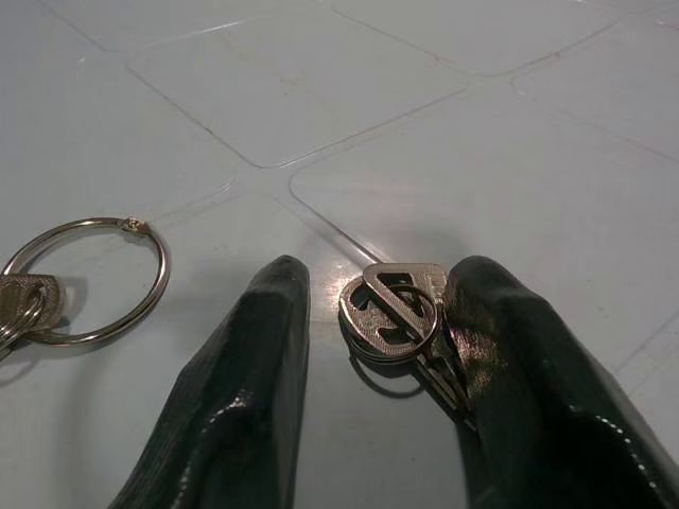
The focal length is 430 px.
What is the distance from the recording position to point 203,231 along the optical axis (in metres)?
0.122

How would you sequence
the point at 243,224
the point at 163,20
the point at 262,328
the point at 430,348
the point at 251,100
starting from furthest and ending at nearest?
the point at 163,20
the point at 251,100
the point at 243,224
the point at 430,348
the point at 262,328

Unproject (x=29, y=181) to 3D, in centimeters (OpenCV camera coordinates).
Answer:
(-9.5, -2.0, 13.2)

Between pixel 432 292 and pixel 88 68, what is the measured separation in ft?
0.561

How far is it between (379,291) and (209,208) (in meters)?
0.058

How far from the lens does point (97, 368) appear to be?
0.310 feet

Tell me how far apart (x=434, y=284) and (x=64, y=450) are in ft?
0.281

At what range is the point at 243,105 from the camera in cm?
16.5

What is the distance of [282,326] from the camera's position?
0.072 meters

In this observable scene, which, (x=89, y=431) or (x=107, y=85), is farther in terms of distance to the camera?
(x=107, y=85)

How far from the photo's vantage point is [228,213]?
0.127m

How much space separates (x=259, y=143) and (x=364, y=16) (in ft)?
0.386

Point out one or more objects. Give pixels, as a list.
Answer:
- large ring [91,282]
- little ring [395,311]

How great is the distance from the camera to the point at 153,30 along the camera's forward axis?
8.07 inches

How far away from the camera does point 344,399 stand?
9.1 centimetres

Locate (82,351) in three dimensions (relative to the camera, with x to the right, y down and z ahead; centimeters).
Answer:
(-5.8, 2.3, 9.7)

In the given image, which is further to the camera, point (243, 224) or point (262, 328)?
point (243, 224)

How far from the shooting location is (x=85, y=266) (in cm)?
11.1
